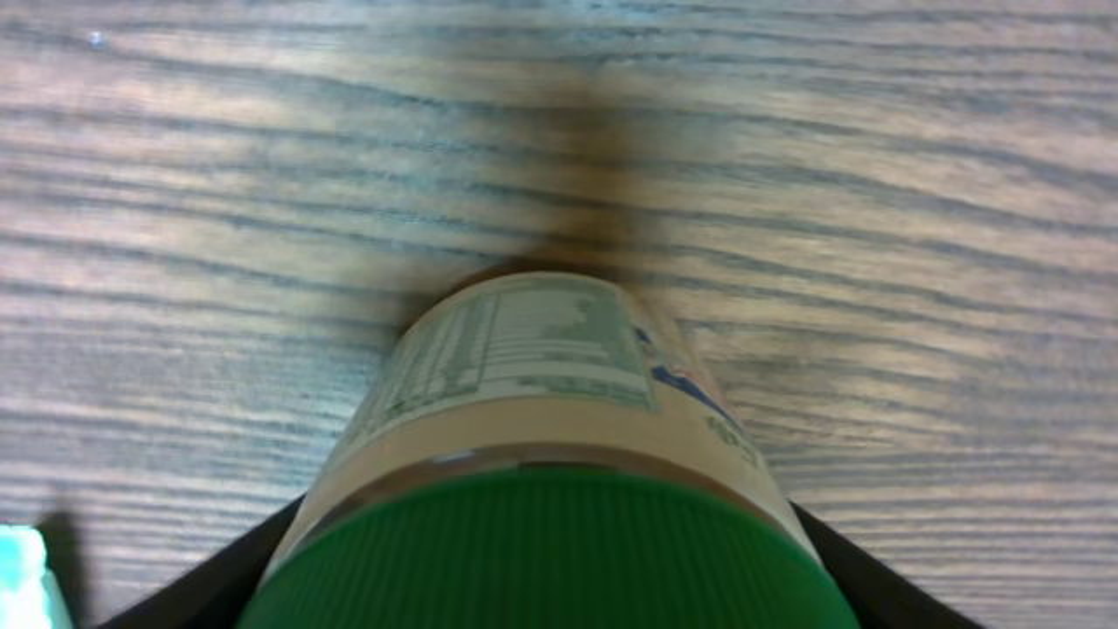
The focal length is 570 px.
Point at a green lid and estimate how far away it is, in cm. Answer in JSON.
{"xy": [537, 547], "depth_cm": 4.8}
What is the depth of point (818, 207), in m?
0.10
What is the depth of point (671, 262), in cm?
10.8
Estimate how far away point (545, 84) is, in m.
0.10
